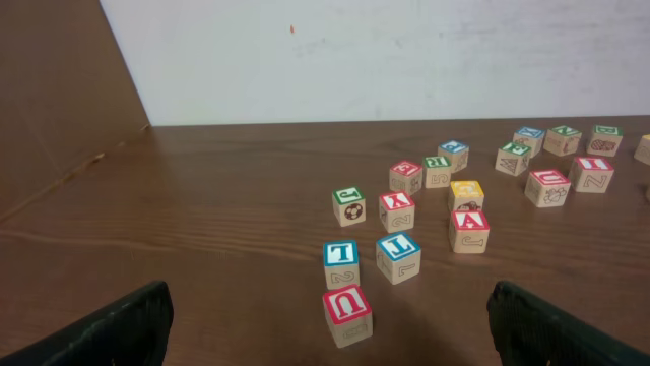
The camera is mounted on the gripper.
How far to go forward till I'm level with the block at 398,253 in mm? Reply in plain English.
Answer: Only counting the approach direction, the block at 398,253 is forward of the fingertip plane by 161 mm.
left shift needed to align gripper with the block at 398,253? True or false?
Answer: false
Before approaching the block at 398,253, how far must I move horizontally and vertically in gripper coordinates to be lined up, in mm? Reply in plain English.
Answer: The in-plane displacement from the gripper axis to the block at 398,253 amounts to 62 mm right and 109 mm down.
